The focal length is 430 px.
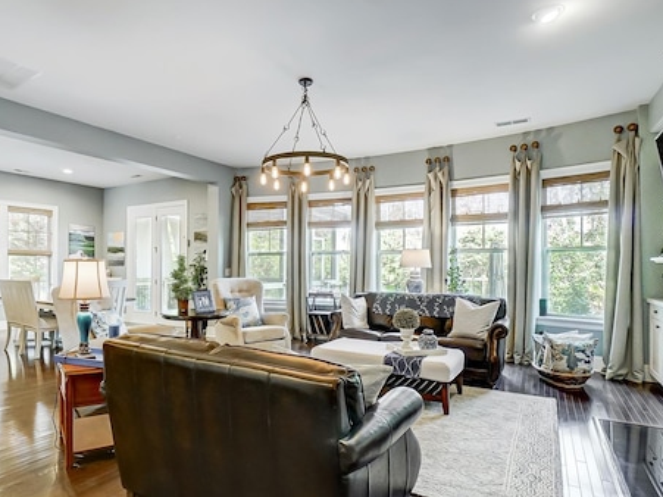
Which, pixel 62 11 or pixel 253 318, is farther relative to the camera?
pixel 253 318

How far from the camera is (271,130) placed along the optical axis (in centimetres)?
543

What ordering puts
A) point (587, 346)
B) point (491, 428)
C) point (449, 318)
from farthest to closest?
point (449, 318) > point (587, 346) > point (491, 428)

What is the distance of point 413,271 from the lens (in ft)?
21.3

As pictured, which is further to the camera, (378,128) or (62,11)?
(378,128)

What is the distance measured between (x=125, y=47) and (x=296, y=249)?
4161 mm

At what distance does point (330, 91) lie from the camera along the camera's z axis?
14.2ft

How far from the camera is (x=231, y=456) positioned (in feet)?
5.56

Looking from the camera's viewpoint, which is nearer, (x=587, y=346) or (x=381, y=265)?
(x=587, y=346)

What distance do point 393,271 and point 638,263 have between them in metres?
2.95

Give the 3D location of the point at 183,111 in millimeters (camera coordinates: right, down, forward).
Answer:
(-1650, -1512, 4705)

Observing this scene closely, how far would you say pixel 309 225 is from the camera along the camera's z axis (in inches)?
285

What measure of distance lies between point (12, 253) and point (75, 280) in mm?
6296

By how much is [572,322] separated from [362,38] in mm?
4319

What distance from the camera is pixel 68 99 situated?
14.0 feet

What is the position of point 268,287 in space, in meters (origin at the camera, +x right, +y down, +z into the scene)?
(-1.14, 0.70, 7.55)

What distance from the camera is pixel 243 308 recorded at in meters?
5.28

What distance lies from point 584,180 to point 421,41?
3.21m

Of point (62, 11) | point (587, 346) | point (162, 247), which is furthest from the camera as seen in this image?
point (162, 247)

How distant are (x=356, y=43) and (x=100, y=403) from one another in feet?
10.4

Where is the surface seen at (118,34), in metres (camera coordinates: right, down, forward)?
(-1.58, -1.58, 3.14)

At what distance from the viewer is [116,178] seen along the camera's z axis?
8064 millimetres

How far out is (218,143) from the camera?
5.98 m
